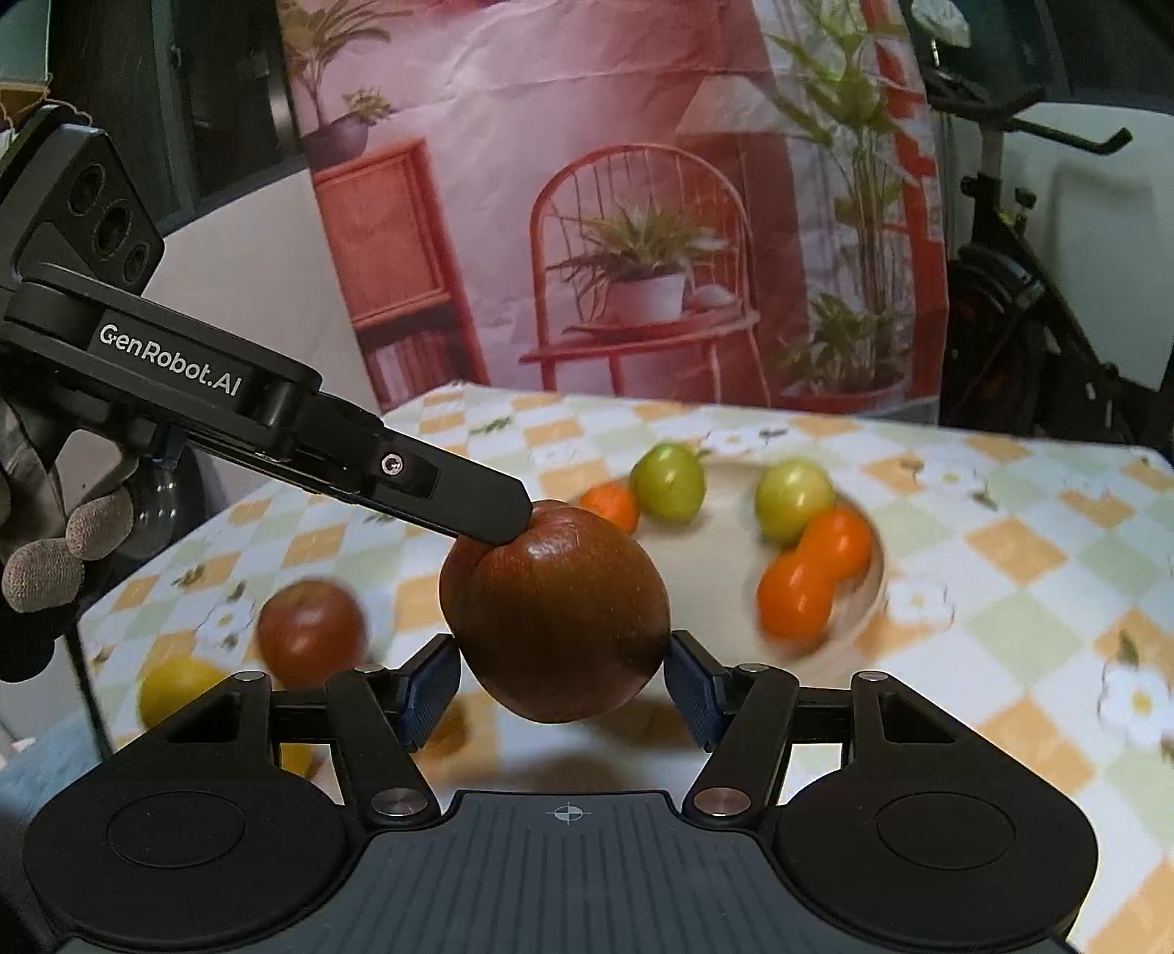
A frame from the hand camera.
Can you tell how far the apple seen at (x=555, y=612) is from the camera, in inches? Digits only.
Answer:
4.7
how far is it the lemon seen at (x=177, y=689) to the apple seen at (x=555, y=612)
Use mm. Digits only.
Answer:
226
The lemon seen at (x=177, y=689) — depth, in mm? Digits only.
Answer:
216
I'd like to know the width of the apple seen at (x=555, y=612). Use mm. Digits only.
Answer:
52
